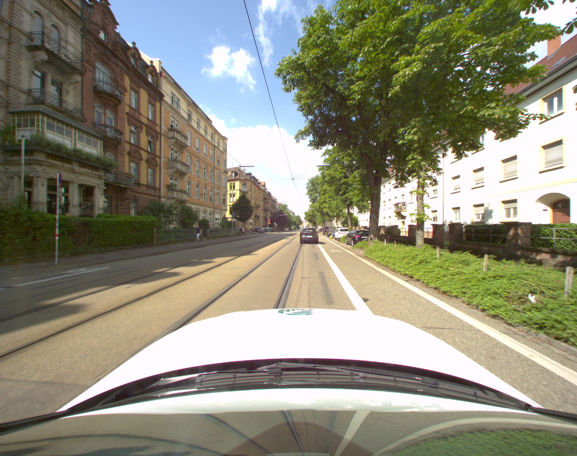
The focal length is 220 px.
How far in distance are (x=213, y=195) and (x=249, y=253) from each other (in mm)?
31306

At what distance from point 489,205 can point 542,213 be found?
3.72m

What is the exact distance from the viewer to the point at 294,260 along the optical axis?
9.84 m

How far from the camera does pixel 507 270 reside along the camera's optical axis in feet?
14.2

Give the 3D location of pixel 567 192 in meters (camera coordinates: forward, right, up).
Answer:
(11.96, 15.25, 1.85)

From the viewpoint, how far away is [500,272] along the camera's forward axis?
4.49 metres

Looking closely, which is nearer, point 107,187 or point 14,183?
point 14,183

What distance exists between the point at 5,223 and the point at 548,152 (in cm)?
2722

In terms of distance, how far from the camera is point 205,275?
689 cm

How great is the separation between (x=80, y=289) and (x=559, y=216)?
22.7 m

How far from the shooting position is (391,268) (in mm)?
8097

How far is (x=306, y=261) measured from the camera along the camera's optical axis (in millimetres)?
9487

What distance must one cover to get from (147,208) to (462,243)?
23.8 m

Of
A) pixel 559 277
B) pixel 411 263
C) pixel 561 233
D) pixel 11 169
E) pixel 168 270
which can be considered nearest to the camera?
pixel 559 277

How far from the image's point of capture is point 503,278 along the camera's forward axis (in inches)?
169

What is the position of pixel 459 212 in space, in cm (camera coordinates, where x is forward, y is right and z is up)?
(2085, 1609, 135)

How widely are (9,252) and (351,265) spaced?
43.9ft

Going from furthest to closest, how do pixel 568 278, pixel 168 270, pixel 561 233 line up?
pixel 561 233
pixel 168 270
pixel 568 278

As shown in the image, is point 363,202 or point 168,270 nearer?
point 168,270

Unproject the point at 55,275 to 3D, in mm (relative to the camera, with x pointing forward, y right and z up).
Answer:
(6923, -7612, -1548)

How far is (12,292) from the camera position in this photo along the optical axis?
16.4 ft

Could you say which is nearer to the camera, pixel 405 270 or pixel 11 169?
pixel 405 270

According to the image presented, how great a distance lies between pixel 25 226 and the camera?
8968 mm
